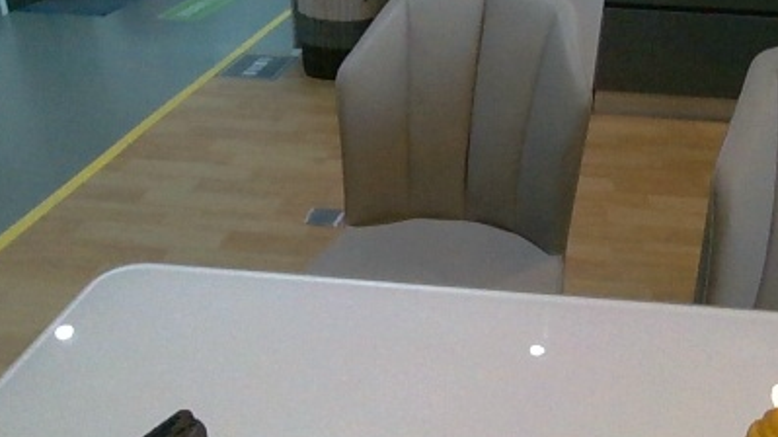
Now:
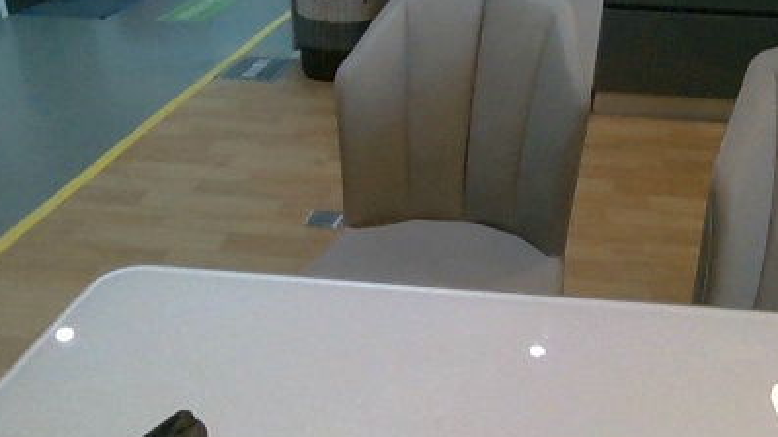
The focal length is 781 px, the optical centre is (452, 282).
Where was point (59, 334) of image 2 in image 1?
[59, 332]
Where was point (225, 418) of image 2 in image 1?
[225, 418]
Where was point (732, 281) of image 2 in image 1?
[733, 280]
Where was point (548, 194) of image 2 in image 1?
[549, 193]
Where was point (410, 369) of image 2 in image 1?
[412, 368]
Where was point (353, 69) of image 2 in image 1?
[354, 67]
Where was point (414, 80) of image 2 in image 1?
[415, 79]
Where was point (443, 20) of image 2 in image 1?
[444, 18]
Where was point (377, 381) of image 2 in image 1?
[378, 380]
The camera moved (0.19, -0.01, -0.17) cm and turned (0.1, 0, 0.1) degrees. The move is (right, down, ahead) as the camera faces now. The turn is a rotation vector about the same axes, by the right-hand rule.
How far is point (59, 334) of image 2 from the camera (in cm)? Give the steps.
In image 1: (59, 332)
Lens distortion: small
Without the rotation = (59, 332) rotated by (-0.1, 0, -0.1) degrees = (59, 334)
Parallax in x = 59 - 59 = 0 px, too small to triangulate
Estimated depth ~ 73.3 cm
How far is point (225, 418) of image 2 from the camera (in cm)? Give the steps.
In image 1: (225, 418)
Lens distortion: small
Without the rotation = (225, 418) rotated by (-0.1, 0, -0.1) degrees = (225, 420)
Parallax in y = 420 - 418 = 2 px, too small to triangulate
Estimated depth ~ 63.5 cm
